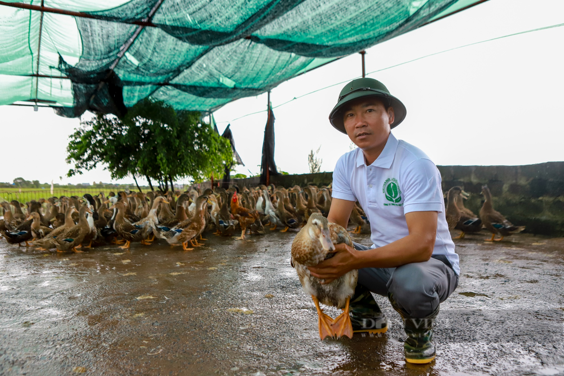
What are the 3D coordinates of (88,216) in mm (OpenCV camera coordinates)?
(-3876, 578, 6922)

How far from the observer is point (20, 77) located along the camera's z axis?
1009cm

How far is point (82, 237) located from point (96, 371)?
4.97 meters

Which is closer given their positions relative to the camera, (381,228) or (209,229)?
(381,228)

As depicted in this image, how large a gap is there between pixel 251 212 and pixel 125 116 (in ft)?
22.6

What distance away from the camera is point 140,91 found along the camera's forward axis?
11.7 meters

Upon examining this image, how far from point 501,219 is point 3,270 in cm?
850

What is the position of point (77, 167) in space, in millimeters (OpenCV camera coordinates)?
(-7976, -803, 13438)

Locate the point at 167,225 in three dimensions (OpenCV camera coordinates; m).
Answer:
(-2.35, 0.78, 7.09)

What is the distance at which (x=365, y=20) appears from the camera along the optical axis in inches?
229

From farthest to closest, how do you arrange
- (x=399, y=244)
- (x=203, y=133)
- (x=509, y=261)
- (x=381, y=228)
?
(x=203, y=133), (x=509, y=261), (x=381, y=228), (x=399, y=244)

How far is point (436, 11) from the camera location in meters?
5.55

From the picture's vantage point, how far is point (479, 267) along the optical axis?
4582mm

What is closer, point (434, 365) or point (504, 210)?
point (434, 365)

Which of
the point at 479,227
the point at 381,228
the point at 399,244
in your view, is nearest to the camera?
the point at 399,244

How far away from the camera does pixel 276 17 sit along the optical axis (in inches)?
217

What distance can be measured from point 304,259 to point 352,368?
74 cm

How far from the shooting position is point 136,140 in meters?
12.6

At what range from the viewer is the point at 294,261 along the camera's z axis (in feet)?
8.18

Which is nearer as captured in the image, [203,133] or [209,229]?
[209,229]

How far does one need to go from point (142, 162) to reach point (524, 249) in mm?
11342

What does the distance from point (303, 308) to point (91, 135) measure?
12701mm

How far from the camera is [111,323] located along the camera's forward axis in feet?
9.55
